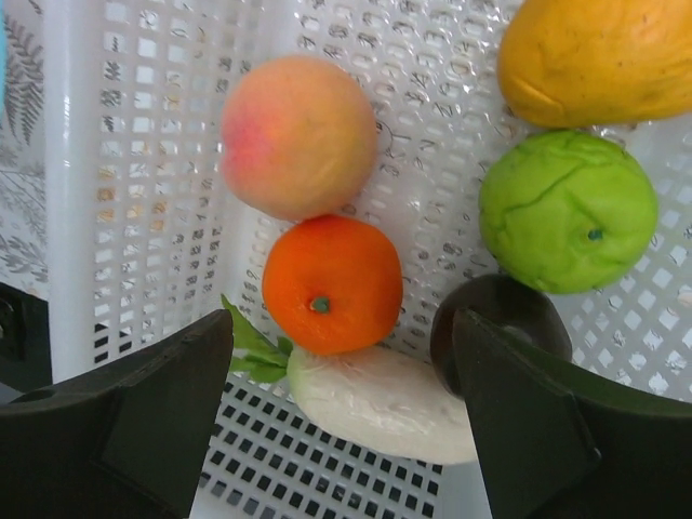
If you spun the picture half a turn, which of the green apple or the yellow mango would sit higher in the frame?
The green apple
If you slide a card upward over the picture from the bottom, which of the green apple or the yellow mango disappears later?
The yellow mango
